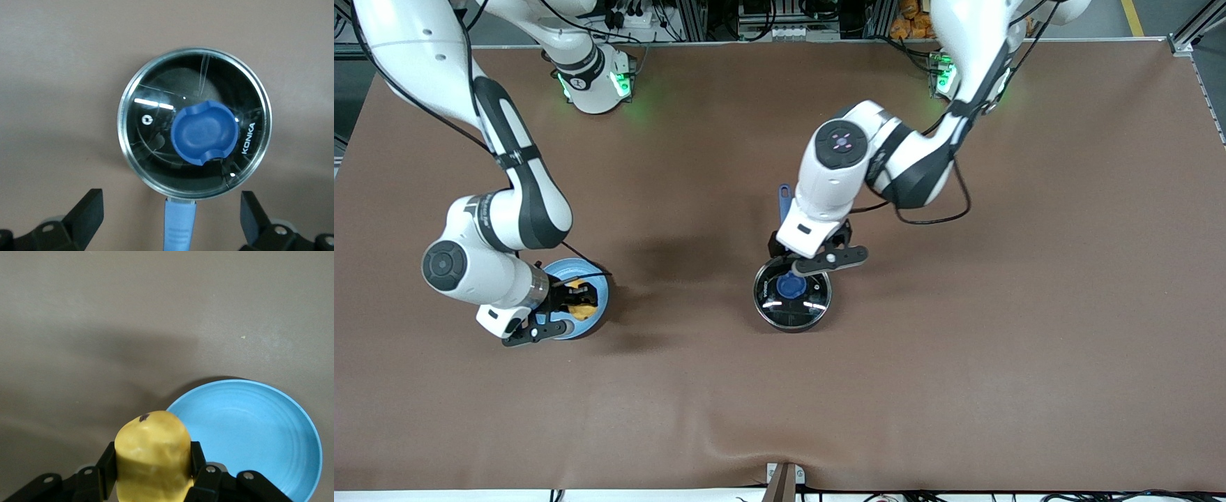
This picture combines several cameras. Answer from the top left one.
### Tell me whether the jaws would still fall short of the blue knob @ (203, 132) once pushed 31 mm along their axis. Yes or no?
yes

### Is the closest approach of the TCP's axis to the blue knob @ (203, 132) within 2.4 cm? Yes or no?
no

